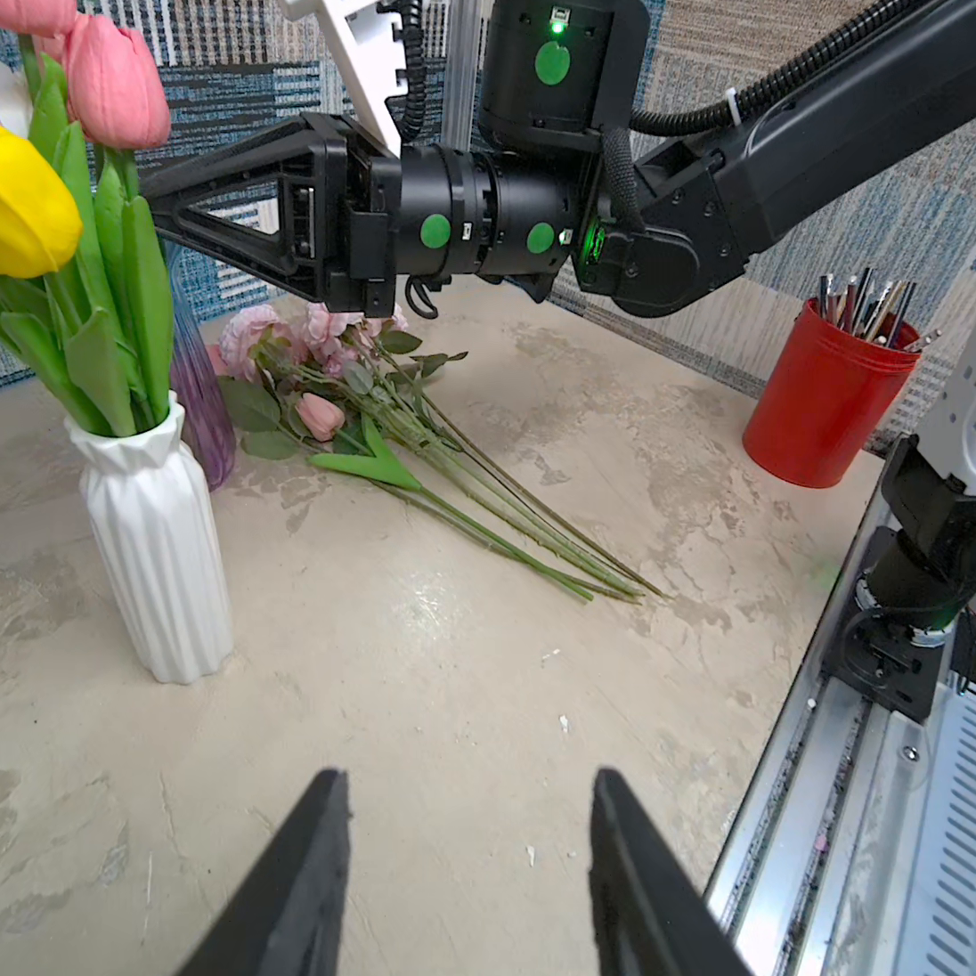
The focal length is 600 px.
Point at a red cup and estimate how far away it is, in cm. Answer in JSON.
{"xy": [837, 378], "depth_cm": 56.1}
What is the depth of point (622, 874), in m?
0.081
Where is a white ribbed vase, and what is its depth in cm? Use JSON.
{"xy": [142, 483], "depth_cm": 29.8}
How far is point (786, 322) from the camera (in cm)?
75.6
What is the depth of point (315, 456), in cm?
55.9
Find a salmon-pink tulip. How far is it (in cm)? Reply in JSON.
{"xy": [119, 104], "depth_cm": 23.2}
